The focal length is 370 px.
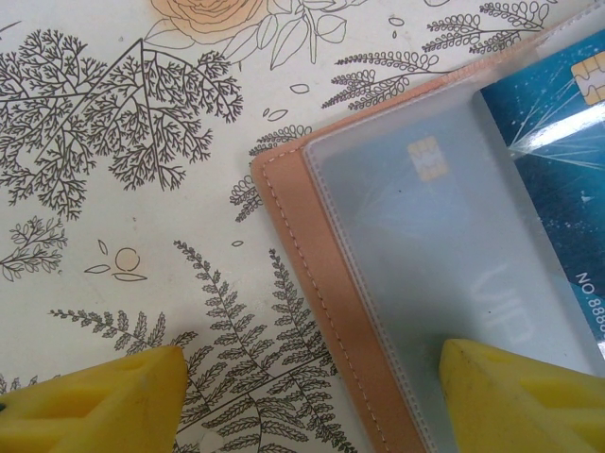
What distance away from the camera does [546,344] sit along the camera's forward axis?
0.10 metres

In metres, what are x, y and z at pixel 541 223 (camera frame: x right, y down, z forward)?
(0.062, -0.001, 0.097)

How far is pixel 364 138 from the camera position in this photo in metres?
0.10

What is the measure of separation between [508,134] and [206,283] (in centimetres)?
9.3

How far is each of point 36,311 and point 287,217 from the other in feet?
0.27

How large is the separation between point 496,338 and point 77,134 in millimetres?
135

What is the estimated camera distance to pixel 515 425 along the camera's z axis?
6.2 cm

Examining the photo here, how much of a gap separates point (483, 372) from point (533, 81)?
76 mm

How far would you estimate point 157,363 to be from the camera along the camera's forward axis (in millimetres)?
80

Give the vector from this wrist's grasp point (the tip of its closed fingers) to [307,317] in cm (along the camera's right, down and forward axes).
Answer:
(-0.1, -0.9, 1.1)

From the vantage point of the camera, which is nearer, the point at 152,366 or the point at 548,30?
the point at 152,366

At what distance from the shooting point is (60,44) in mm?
115

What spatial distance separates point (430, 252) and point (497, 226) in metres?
0.02

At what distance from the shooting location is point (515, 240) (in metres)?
0.10

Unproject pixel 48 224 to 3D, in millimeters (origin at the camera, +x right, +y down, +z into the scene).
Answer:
(-78, -1, 111)

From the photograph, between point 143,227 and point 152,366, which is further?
point 143,227

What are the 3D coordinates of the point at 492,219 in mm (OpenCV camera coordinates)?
(50, -2, 98)

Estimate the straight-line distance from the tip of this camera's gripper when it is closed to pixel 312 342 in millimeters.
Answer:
11

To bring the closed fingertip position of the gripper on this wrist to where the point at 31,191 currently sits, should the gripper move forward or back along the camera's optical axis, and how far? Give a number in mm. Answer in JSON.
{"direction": "forward", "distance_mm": 19}

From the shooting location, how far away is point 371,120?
0.342 feet

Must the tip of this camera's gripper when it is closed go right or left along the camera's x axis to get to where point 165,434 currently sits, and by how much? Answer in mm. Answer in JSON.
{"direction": "left", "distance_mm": 34}

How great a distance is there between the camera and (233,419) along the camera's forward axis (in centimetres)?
10.4

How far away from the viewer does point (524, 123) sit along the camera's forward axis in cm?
9.7

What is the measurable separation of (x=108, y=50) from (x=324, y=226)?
8.7 centimetres
